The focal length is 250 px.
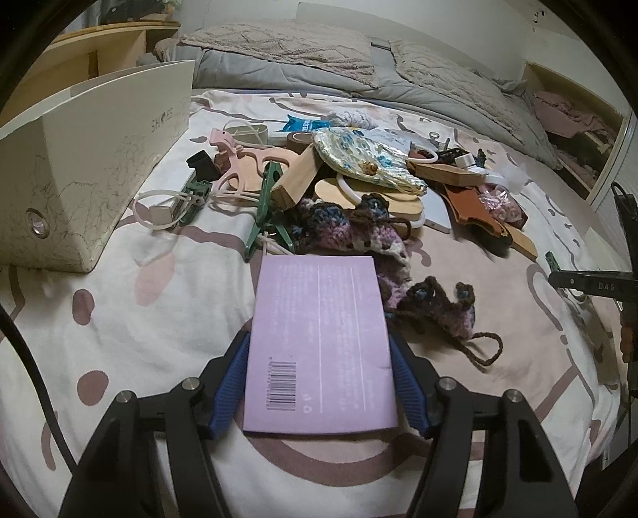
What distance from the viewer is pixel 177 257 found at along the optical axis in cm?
14.1

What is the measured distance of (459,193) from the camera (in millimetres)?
225

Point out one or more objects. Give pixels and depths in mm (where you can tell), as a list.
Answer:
- lilac flat packet (315, 303): 119 mm
- white shoe box (80, 159)

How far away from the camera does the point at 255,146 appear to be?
24.2cm

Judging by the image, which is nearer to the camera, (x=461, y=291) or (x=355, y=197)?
(x=461, y=291)

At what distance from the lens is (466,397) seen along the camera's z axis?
0.210ft

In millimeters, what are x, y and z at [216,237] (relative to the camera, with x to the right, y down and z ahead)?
(-67, -25, 155)

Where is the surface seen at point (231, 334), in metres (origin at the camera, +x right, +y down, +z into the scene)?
(-0.042, 0.030, 0.114)

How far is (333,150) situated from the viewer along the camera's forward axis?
0.587 feet

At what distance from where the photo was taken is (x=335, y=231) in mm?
152

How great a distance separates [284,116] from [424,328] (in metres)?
0.404

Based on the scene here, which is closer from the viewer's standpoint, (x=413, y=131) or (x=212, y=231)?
(x=212, y=231)

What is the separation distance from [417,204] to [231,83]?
72.3cm

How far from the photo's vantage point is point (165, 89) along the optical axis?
167 mm

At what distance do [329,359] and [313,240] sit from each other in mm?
83

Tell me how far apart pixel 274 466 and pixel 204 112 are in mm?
480

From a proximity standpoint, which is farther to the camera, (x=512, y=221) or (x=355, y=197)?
(x=512, y=221)

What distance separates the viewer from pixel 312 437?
8.7cm
